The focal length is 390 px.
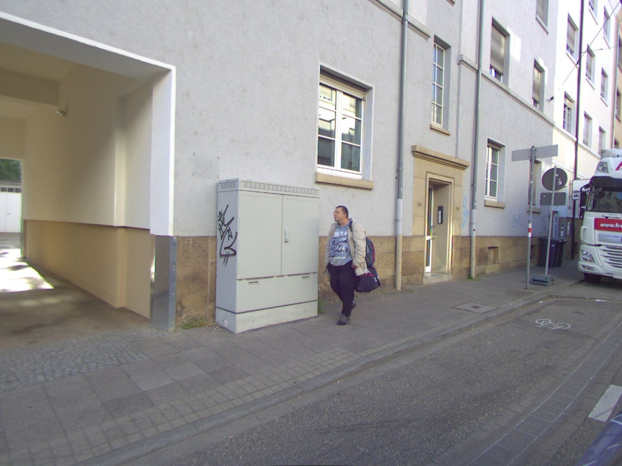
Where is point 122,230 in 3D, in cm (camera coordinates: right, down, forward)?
(-289, -4, 592)

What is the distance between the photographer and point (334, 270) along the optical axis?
5.46 meters

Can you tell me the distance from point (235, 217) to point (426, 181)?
5.35m

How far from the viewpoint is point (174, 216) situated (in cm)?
474

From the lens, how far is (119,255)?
589 centimetres

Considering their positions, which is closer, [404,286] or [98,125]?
[98,125]

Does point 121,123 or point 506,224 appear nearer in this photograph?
point 121,123

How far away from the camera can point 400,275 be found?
789 cm

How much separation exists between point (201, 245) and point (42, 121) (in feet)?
25.4

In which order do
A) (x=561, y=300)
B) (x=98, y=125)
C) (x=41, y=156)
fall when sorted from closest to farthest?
(x=98, y=125) < (x=561, y=300) < (x=41, y=156)

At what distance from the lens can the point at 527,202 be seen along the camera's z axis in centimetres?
1333

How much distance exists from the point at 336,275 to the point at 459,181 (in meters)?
5.79

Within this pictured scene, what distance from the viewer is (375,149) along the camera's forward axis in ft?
24.2

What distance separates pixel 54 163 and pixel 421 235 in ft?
27.8

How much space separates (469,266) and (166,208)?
329 inches

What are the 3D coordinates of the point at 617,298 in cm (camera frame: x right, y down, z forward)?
(659, 136, 825)

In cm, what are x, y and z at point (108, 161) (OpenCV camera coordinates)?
(-312, -107, 598)

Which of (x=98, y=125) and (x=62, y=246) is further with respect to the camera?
(x=62, y=246)

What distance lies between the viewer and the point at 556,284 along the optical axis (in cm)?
947

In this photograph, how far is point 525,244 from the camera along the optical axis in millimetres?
13318

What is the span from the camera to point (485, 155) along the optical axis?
427 inches

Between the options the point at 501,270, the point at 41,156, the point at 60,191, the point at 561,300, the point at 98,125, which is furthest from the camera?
the point at 501,270

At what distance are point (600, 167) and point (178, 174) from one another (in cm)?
1119
